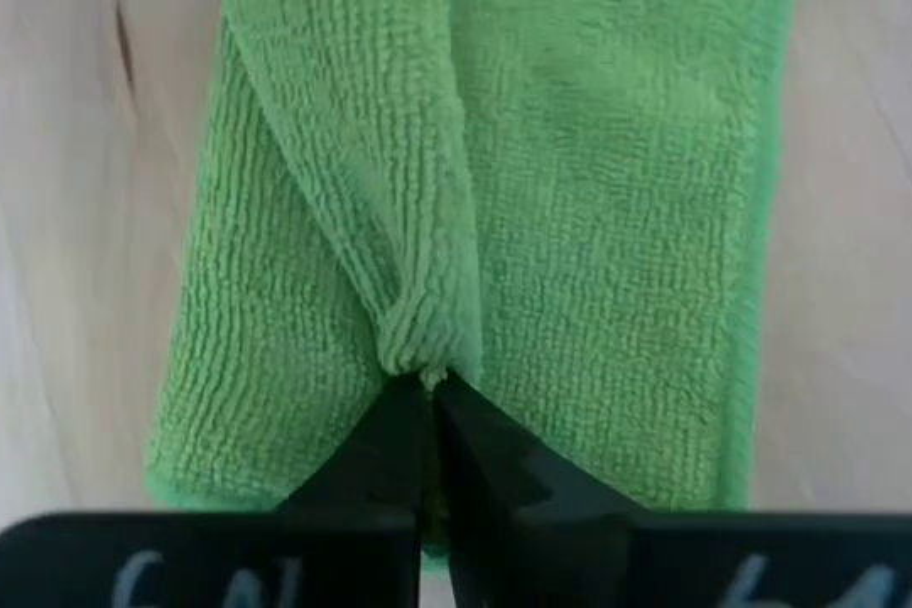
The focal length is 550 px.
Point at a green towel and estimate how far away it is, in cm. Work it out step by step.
Location: (490, 161)
Edges: (186, 255), (764, 255)
Size in the image = 764 - 186 = 578 px
Actual size: about 11.6 cm
Distance from the camera = focal length * actual size / size in the image = 550 * 11.6 / 578 = 11.0 cm
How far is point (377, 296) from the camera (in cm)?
11.1
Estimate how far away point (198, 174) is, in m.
0.120
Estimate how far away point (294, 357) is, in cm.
11.2
